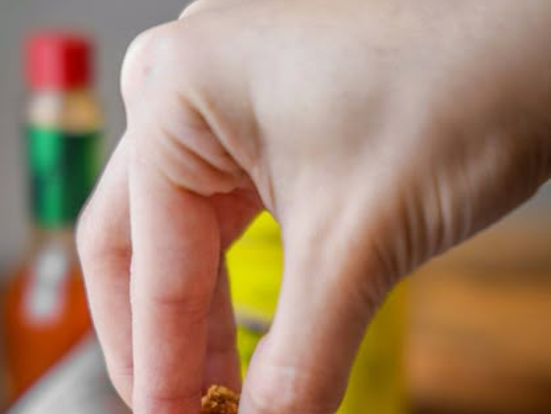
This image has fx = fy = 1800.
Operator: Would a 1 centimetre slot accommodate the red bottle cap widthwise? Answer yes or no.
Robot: no
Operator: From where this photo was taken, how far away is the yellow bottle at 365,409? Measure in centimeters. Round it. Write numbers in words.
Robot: fifty-four centimetres
